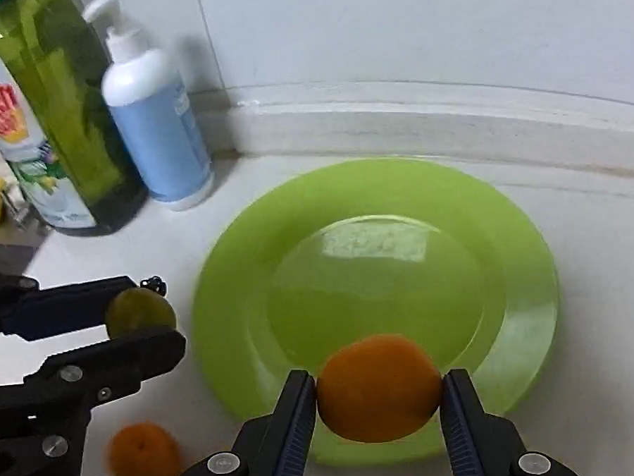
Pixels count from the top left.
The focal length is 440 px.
Measure the width of the round orange tangerine from the image. (Unit: cm) Number only. 3.3
What's the range from the camera to the round orange tangerine? (Unit: cm) Number only. 10.9
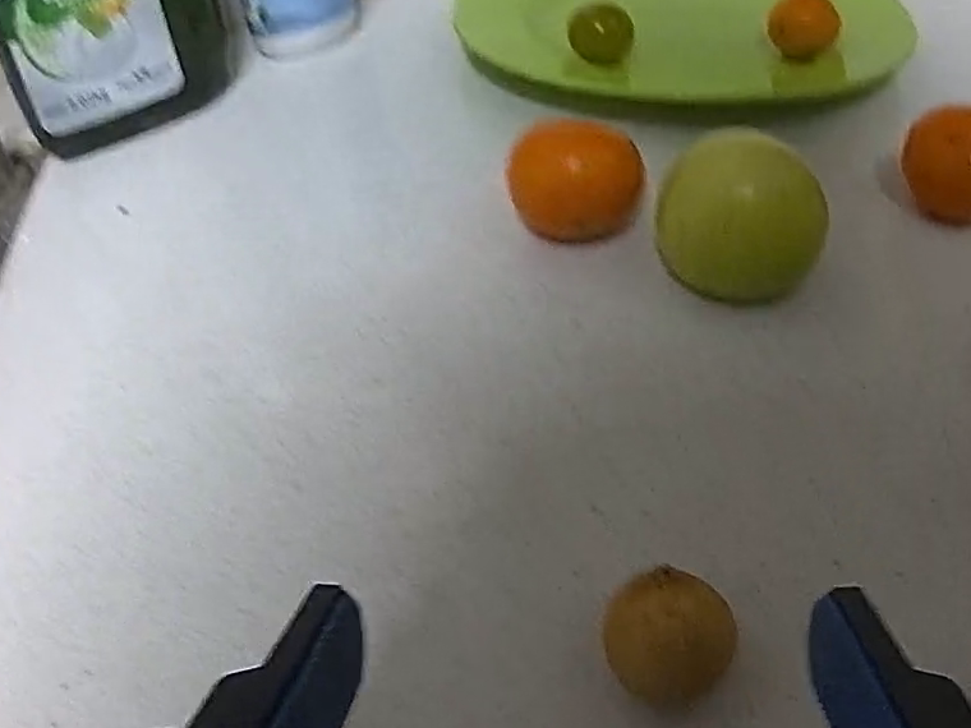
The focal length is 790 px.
Measure the width of the small brown fruit from the image. (Unit: cm) Number only. 2.7
What's the range from the camera to the white counter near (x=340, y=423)? (Unit: cm) Number only. 20.3
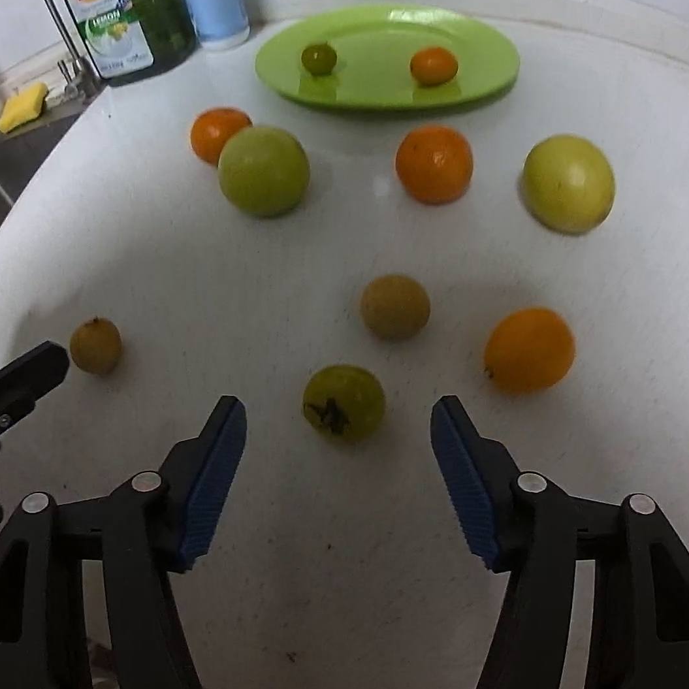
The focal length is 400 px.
Measure the width of the small green fruit from the image. (Unit: cm) Number only. 2.9
What's the range from the camera to the small green fruit? (Unit: cm) Number only. 13.1
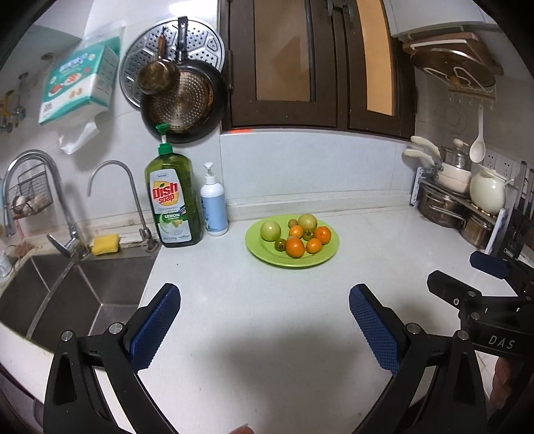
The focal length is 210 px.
Measure the width of the white pump bottle near (x=214, y=204) from the image. (Unit: cm) Number only. 5.9
What's the range from the camera to the green bottle near (x=174, y=204)? (Unit: cm) Number only. 42.2
